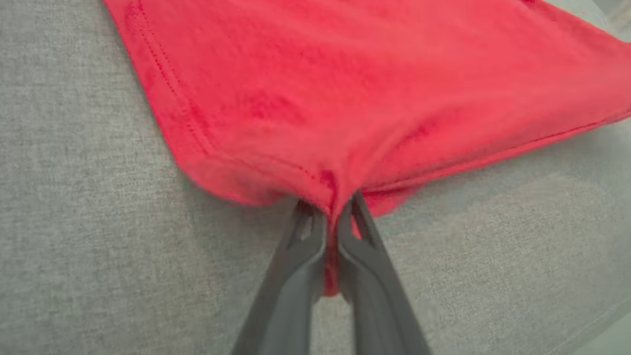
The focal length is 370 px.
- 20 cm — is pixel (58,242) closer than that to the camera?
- Yes
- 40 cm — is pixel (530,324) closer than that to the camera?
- Yes
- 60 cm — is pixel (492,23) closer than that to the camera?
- Yes
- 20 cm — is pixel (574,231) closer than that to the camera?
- No
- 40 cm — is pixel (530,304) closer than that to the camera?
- Yes
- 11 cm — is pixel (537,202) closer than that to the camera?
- No
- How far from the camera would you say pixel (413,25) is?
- 27.5 cm
